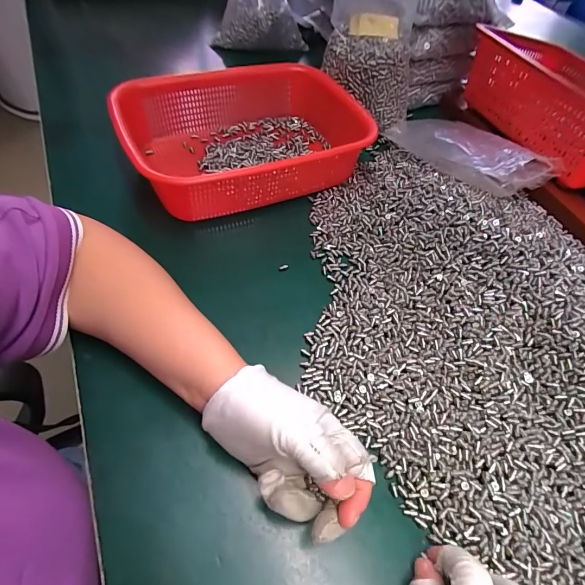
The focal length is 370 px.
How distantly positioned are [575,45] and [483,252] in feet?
4.312

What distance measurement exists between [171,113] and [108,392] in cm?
36.0

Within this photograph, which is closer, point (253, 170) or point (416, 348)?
point (416, 348)

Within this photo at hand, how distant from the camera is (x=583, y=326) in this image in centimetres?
31.7

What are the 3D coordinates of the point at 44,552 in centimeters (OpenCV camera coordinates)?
(-14.6, 15.4, 21.7)

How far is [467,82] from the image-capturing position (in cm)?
61.4

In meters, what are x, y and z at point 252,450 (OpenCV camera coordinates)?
(-0.026, 0.105, 0.240)

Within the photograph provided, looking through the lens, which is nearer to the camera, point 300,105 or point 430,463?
point 430,463

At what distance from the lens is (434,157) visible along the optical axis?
492 millimetres

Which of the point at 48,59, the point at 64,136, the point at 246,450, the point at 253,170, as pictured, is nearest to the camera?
the point at 246,450

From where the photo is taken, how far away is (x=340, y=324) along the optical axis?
0.353 metres

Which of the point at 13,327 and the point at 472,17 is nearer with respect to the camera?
the point at 13,327

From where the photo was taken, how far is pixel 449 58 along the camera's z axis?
58.0cm

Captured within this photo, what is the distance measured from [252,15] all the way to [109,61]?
45.9 centimetres

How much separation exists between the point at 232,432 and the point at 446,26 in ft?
2.036

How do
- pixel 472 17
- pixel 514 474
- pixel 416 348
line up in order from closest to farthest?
pixel 514 474 < pixel 416 348 < pixel 472 17

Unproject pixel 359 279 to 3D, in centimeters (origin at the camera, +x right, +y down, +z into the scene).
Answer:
(7.3, -1.4, 39.2)

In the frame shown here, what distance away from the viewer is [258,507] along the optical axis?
261mm

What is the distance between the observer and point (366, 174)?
18.73 inches

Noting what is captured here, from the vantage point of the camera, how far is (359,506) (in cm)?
21.9

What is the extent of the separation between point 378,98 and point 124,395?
18.88 inches

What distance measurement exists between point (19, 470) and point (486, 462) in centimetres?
32.8

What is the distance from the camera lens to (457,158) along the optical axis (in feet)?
1.475
